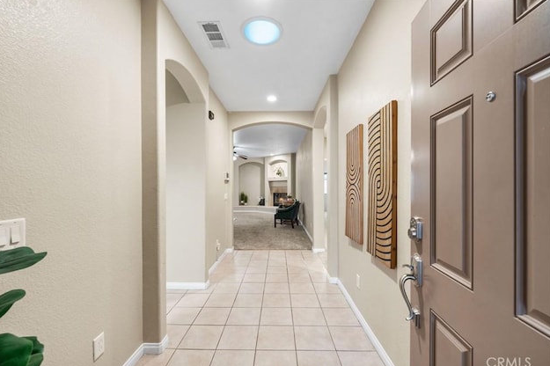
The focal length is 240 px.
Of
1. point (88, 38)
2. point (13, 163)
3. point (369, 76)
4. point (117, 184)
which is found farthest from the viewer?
point (369, 76)

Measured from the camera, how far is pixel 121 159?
1572mm

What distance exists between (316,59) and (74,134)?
247cm

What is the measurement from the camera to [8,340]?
20.0 inches

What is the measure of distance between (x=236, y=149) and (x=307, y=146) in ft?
14.1

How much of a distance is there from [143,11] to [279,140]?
20.8ft

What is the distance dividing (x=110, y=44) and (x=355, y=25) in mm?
1982

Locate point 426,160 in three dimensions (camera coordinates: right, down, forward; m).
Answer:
(0.60, -0.09, 0.95)

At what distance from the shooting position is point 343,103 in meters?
2.84

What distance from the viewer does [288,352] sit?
187 cm

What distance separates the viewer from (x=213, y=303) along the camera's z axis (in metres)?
2.66

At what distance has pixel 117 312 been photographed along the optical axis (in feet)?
5.03

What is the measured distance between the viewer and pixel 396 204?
61.7 inches

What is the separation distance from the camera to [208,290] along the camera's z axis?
9.74 ft

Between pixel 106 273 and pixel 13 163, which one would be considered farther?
pixel 106 273

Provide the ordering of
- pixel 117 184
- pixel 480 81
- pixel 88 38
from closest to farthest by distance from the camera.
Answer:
1. pixel 480 81
2. pixel 88 38
3. pixel 117 184

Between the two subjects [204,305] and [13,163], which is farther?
[204,305]

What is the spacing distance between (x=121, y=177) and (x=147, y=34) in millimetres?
1124

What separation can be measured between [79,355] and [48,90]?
1323mm

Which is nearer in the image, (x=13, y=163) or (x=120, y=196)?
(x=13, y=163)

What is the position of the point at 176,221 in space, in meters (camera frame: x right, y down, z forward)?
(-1.24, 0.48, 2.97)

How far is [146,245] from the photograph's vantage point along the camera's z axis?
1.80 metres

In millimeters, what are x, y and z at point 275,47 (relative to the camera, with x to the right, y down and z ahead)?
(7, -1424, 2494)
